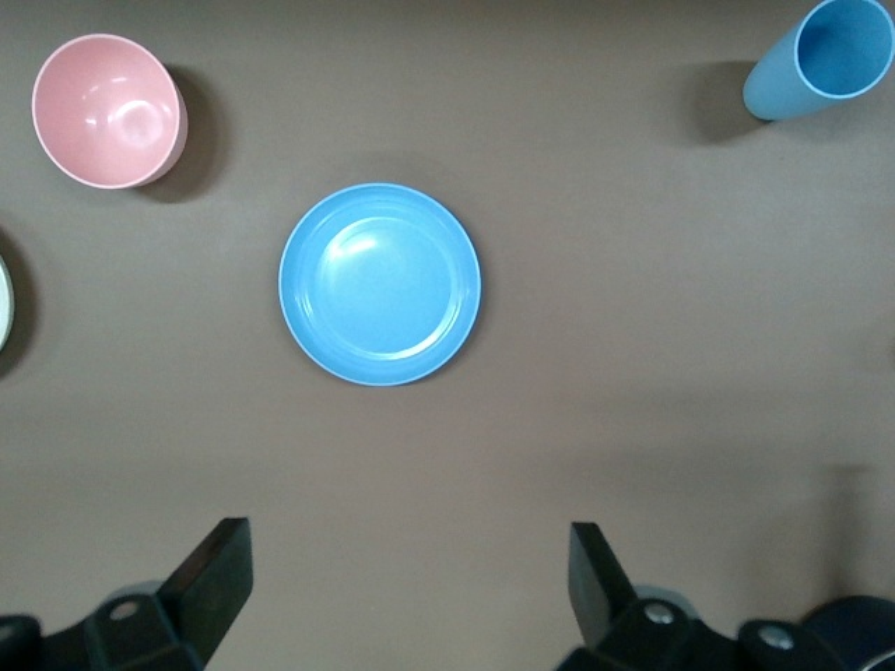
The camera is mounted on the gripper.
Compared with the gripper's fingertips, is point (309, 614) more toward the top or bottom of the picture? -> bottom
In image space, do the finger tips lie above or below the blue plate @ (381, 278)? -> below
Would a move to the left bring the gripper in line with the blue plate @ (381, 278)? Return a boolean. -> true
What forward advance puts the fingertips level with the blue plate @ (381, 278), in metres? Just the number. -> 0.393
